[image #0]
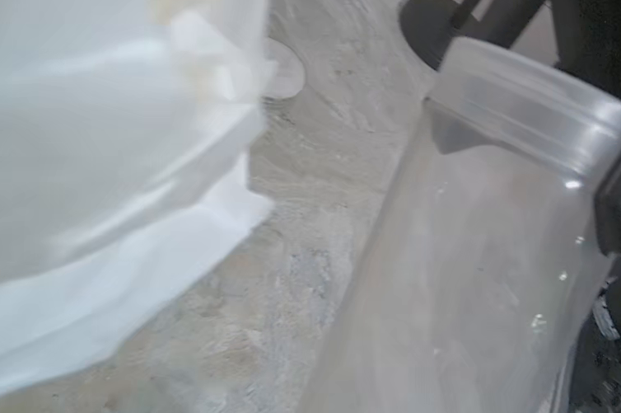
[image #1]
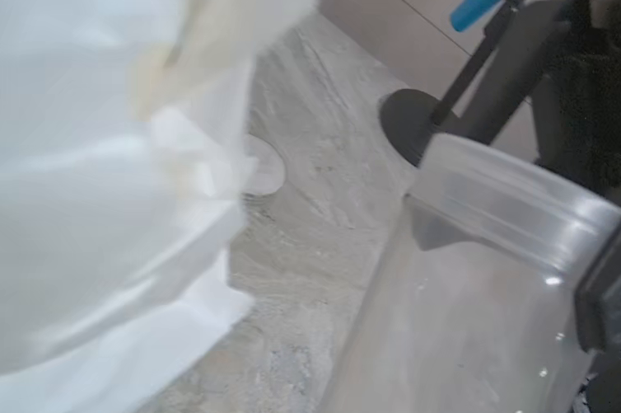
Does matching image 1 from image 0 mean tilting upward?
yes
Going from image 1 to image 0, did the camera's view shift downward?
yes
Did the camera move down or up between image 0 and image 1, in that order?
up
